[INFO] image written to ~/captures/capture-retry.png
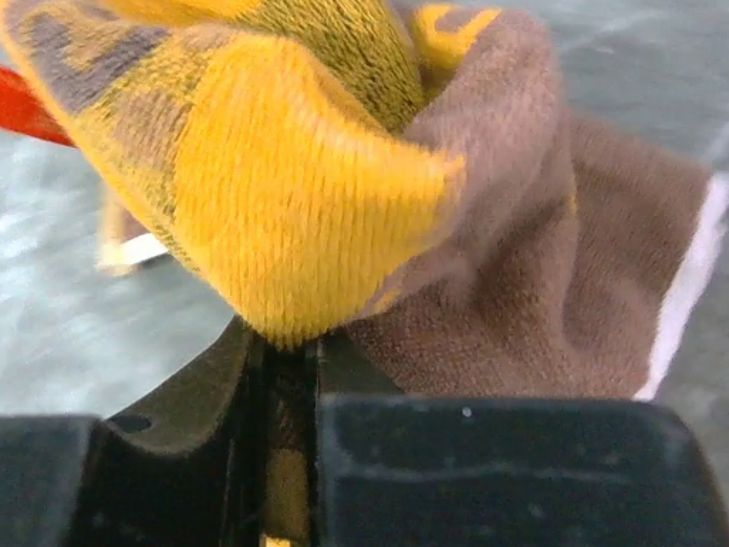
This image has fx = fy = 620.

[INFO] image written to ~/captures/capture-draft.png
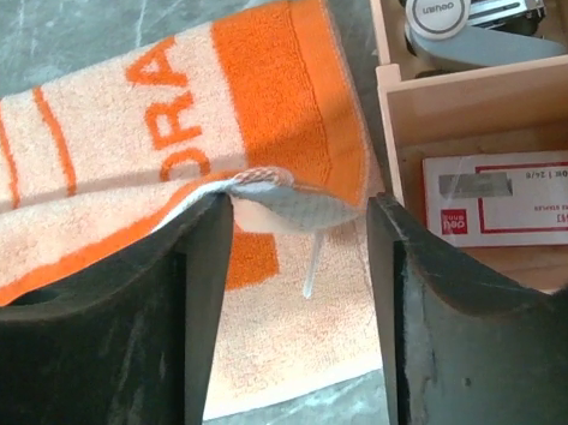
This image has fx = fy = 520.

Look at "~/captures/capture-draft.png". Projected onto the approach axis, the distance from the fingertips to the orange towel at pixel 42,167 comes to 7 cm.
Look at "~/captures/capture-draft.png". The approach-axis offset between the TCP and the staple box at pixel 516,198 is 3 cm.
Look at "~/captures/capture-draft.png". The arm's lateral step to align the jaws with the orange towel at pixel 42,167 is 13 cm left.
